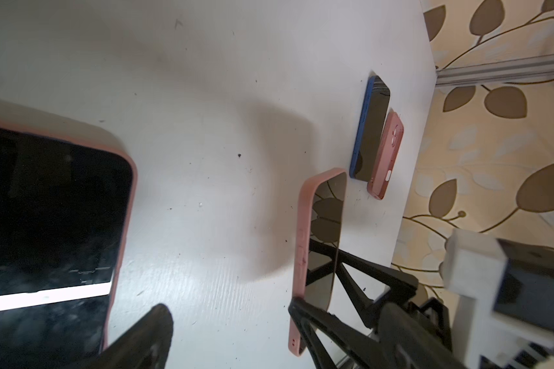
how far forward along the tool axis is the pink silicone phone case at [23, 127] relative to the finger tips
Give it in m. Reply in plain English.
The gripper's remaining advance to be level with the pink silicone phone case at [23, 127] is 0.037 meters.
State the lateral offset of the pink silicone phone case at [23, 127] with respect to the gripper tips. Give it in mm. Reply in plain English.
To line the gripper up with the pink silicone phone case at [23, 127], it needs to move 110 millimeters left.
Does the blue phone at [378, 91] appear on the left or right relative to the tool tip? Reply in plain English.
To bring the tool in line with the blue phone at [378, 91], nudge it right.
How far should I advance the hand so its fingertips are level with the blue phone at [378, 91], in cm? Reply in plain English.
Looking down the gripper's axis, the fingertips are behind the blue phone at [378, 91] by 30.1 centimeters.
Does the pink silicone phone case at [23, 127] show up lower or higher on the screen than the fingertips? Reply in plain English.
The pink silicone phone case at [23, 127] is higher in the picture.
